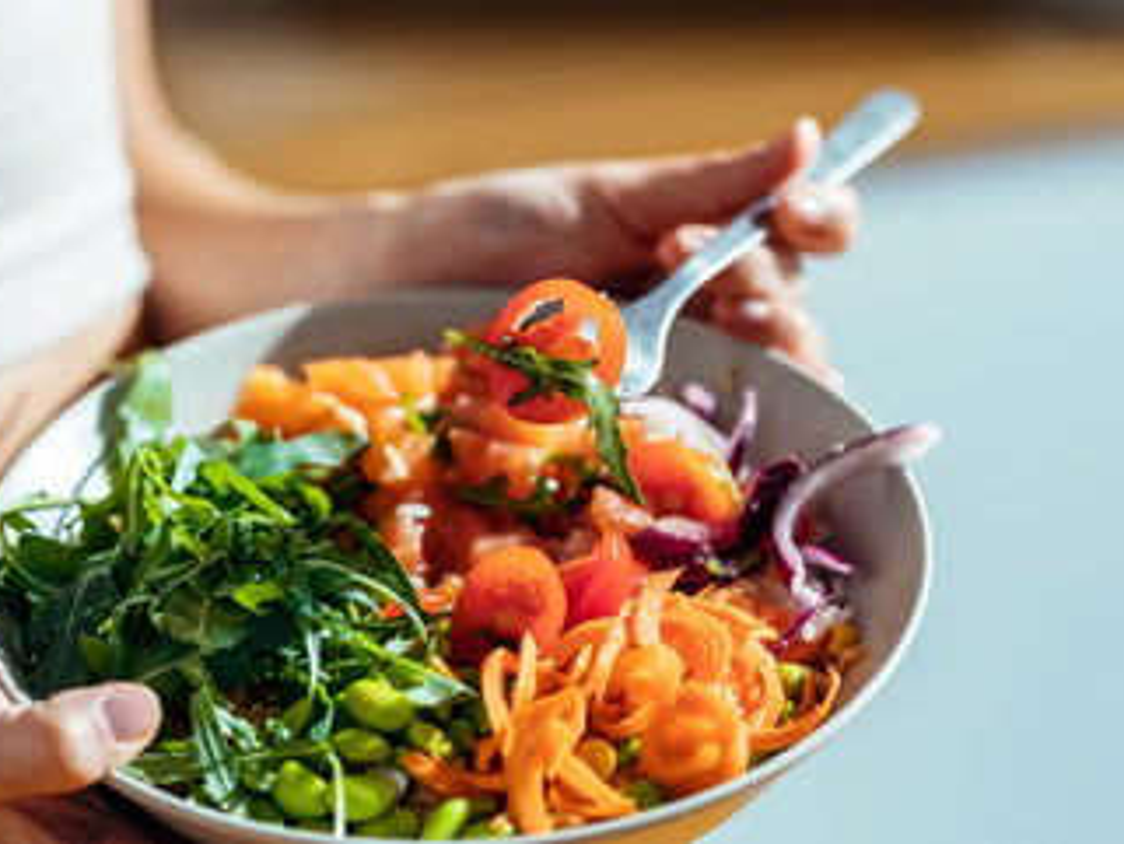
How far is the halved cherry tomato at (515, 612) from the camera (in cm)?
52.8
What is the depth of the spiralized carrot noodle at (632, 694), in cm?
50.9
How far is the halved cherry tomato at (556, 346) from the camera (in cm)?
53.5
